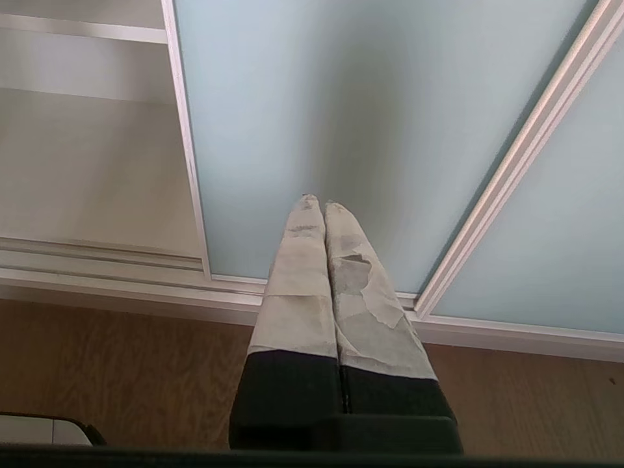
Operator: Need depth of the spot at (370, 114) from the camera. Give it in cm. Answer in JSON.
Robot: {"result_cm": 46.9}
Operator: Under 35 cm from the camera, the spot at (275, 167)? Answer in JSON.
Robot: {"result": false}
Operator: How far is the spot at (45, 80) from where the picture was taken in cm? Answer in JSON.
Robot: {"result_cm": 102.8}
